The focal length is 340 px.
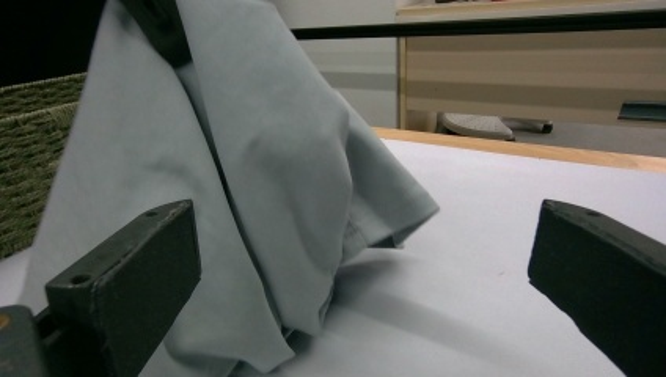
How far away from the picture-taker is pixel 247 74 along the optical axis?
0.528 ft

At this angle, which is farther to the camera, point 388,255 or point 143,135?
point 388,255

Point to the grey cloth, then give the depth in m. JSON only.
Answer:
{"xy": [236, 181], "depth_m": 0.167}

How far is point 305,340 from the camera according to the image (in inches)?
8.60

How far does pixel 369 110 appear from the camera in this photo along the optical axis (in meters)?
1.662

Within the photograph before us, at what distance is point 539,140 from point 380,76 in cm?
102.3

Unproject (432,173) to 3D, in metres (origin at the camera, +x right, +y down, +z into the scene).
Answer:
(0.118, -0.017, 0.400)

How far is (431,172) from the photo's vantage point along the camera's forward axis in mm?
403

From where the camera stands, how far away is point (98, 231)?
0.550ft

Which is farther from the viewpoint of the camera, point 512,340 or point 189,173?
point 512,340

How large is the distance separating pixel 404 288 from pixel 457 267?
4.8 centimetres

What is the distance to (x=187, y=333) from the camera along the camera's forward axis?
0.171 metres

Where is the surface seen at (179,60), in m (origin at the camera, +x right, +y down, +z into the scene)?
(-0.074, -0.062, 0.166)

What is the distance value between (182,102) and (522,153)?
17.59 inches

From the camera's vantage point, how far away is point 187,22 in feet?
0.509

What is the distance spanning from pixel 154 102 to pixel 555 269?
17.6 cm

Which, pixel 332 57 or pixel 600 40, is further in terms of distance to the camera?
pixel 332 57

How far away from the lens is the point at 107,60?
165mm
